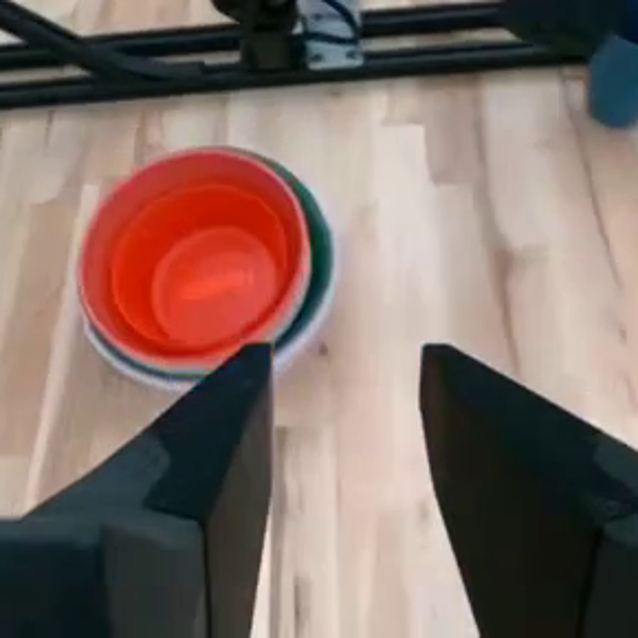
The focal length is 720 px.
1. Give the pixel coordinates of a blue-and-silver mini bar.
I can't spot any blue-and-silver mini bar.
